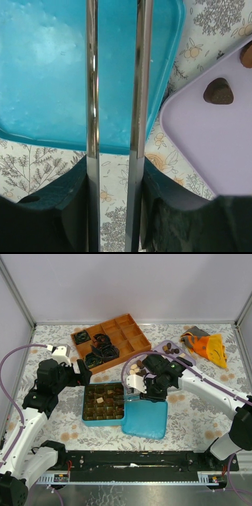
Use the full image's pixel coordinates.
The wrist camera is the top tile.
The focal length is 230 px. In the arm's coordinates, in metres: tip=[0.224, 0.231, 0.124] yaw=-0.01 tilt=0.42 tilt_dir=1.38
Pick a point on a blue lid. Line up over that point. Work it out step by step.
Blue lid: at (39, 47)
Spot straight below the gripper: (107, 97)
Offset right in the image ≈ -0.068 m
Offset up in the image ≈ 0.055 m
Image right, in the arm's axes = (cos(yaw), sin(yaw)) = (cos(-0.01), sin(-0.01)) = (1.000, -0.010)
Image up, in the arm's axes = (-sin(yaw), cos(yaw)) = (0.010, 1.000)
Move = offset right * image right + offset up * image up = -0.068 * (1.000, -0.010) + 0.055 * (0.010, 1.000) = (-0.067, 0.056) m
New position = tip + move = (0.224, 0.231) + (-0.067, 0.056) = (0.157, 0.287) m
Distance to move = sqrt((-0.067)^2 + 0.056^2) = 0.087 m
Lined up to begin with (within 0.02 m)? 0.087 >= 0.02, so no
